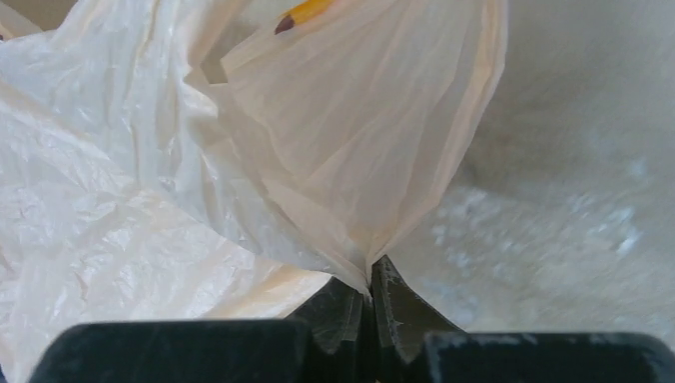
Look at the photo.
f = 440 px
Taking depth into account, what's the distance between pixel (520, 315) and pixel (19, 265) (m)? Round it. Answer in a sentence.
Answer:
I'd say 0.30 metres.
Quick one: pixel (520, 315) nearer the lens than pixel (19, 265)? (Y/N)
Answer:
Y
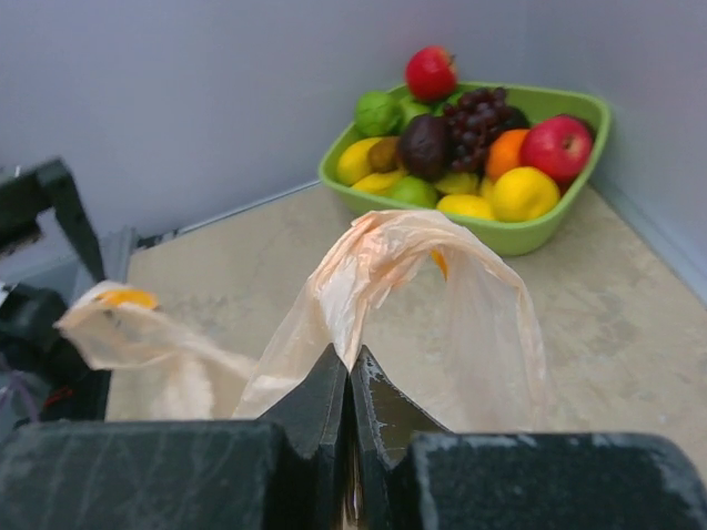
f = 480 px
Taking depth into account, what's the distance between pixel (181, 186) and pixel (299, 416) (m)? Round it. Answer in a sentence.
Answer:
I'd say 0.82 metres.
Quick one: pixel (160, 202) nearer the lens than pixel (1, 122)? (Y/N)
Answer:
N
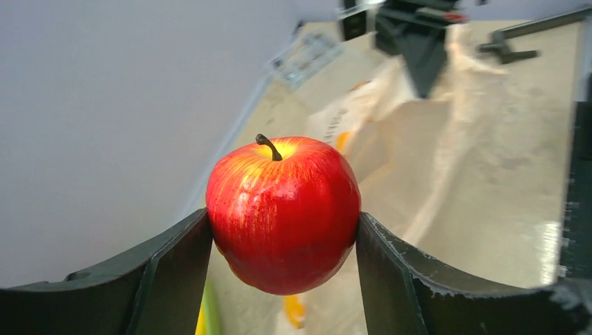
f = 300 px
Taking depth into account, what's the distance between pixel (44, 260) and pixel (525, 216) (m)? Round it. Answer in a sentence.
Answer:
I'd say 0.83 metres.
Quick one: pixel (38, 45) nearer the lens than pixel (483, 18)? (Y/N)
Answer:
Y
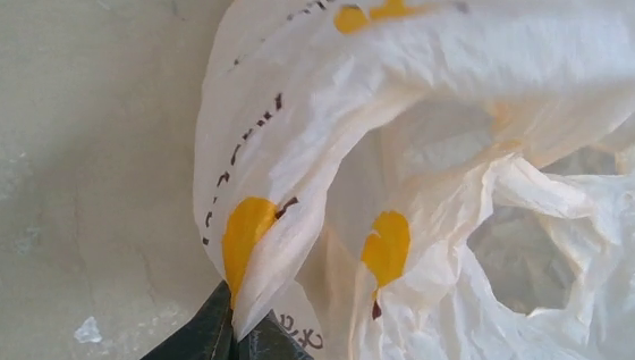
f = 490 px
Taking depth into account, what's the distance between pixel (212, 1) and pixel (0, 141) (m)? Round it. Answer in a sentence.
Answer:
I'd say 0.19 metres.
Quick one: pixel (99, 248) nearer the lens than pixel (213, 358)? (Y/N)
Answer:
N
